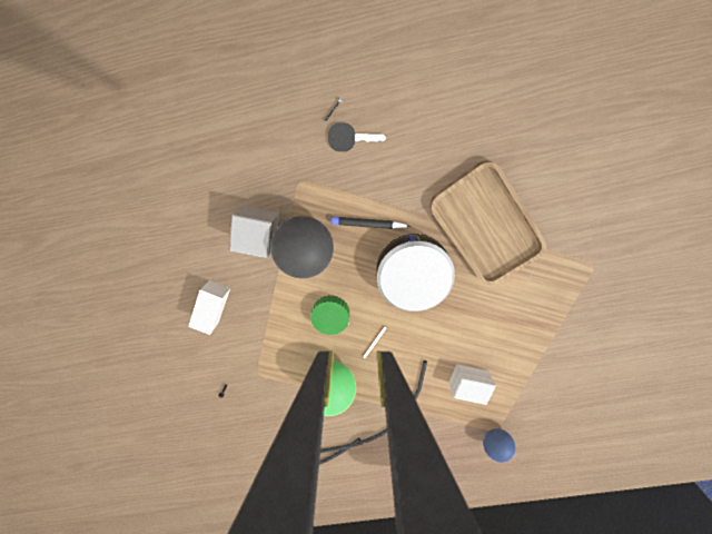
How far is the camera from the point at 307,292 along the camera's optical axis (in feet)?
1.47

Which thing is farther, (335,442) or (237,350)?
(335,442)

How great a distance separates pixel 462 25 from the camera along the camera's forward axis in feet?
1.10

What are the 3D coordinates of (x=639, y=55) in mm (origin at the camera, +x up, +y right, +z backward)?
(197, 263, -342)

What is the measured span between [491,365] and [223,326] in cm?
35.4

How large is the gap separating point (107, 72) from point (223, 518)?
0.68 meters

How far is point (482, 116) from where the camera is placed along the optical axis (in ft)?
1.20

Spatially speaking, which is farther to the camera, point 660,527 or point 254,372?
point 660,527

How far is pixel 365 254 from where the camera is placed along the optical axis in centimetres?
42.7

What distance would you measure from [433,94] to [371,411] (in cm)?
41.1

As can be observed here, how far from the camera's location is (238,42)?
1.137 ft

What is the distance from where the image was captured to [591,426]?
0.52 m

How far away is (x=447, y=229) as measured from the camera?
0.40 metres

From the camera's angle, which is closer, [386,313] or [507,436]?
[386,313]

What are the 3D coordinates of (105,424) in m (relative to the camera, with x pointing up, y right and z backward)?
(-0.234, -0.373, -0.546)

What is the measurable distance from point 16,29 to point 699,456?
986mm

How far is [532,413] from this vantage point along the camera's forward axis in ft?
1.69
